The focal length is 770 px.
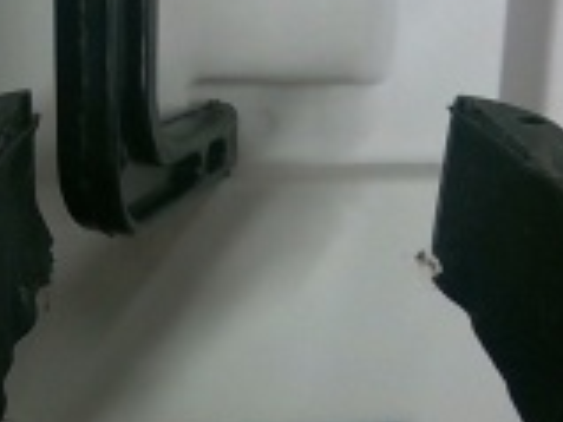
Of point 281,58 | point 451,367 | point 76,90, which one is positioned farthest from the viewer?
point 451,367

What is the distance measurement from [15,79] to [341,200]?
59 mm

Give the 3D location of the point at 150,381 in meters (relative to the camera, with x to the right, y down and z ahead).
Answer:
(-0.023, 0.029, 0.134)

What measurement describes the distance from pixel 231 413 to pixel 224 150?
0.162 feet

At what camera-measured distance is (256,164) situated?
130mm

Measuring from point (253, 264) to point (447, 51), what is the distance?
49 millimetres

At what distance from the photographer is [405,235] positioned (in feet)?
0.462

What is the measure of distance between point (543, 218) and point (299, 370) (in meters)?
0.067

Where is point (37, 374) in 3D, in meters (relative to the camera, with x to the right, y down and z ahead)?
(-0.041, 0.027, 0.129)

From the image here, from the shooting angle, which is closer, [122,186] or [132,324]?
[122,186]

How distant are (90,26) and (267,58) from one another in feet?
0.186

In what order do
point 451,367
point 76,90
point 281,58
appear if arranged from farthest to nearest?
point 451,367 > point 281,58 > point 76,90

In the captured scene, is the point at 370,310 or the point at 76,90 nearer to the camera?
the point at 76,90

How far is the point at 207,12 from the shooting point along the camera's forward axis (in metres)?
0.120

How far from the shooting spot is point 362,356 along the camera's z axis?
144 mm

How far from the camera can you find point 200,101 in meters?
0.123

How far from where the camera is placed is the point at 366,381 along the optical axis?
5.72 inches

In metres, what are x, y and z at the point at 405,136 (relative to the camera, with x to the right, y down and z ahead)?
(0.021, -0.013, 0.136)

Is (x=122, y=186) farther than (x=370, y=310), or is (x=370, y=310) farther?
(x=370, y=310)

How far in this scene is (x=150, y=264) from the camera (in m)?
0.129

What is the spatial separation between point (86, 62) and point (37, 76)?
1.60 inches

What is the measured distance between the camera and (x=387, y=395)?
14.7cm

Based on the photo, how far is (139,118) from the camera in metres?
0.081
